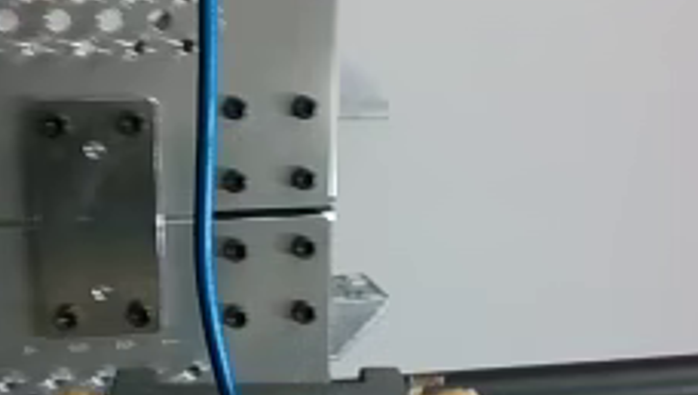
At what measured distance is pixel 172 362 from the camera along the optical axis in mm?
394

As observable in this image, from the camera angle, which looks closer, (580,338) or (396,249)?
(396,249)

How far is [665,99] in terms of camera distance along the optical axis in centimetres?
46.6

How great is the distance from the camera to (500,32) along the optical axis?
0.439 m

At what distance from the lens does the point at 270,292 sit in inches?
15.73

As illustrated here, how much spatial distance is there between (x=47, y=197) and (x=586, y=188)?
25.6cm

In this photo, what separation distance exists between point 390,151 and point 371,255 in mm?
51

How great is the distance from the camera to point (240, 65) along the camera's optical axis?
1.255 ft

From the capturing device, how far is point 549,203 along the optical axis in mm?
461

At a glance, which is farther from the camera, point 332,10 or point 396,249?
point 396,249

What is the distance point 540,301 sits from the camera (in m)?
0.471

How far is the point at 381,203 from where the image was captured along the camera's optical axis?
0.443m

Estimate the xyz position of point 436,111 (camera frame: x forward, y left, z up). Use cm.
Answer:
(43.9, -4.0, 3.9)

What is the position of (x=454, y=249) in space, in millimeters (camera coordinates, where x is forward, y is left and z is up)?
(455, -51, -26)

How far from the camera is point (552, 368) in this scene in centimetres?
48.2

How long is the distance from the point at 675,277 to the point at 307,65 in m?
0.228

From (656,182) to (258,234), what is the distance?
20.6 cm

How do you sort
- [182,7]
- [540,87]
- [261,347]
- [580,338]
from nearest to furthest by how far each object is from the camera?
[182,7] → [261,347] → [540,87] → [580,338]

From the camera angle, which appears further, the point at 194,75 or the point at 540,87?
the point at 540,87

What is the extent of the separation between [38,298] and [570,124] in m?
0.260

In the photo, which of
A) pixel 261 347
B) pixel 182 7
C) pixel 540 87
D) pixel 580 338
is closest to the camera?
pixel 182 7

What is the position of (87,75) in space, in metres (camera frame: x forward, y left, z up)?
(0.368, 0.105, 0.049)

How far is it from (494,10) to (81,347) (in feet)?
0.782
